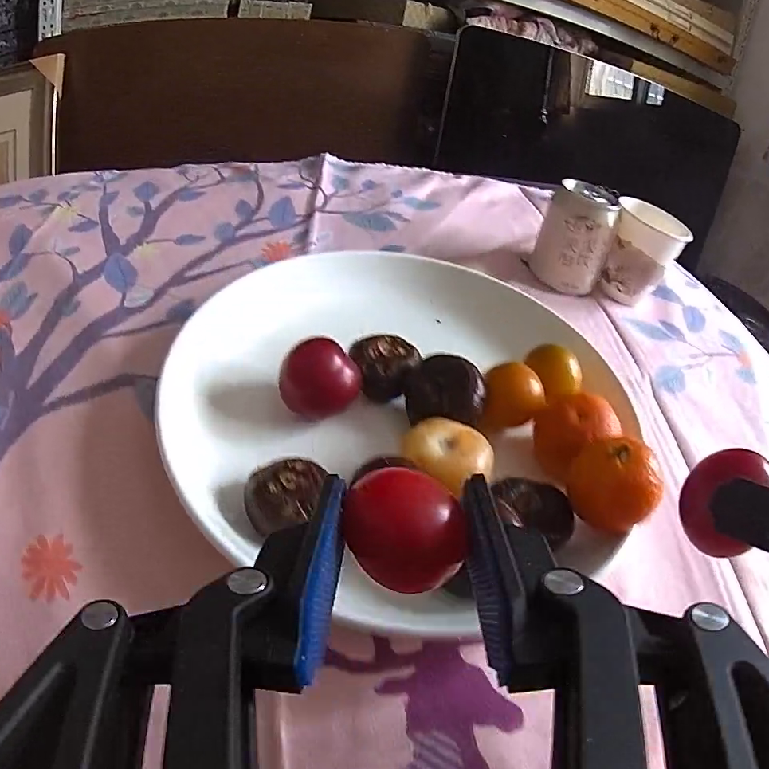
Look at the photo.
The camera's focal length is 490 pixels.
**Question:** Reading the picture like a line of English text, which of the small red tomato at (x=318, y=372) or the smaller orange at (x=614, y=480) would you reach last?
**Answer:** The smaller orange

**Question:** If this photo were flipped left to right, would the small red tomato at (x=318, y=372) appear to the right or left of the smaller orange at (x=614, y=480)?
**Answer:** Right

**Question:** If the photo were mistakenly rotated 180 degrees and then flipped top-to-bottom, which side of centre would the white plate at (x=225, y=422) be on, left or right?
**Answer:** Right

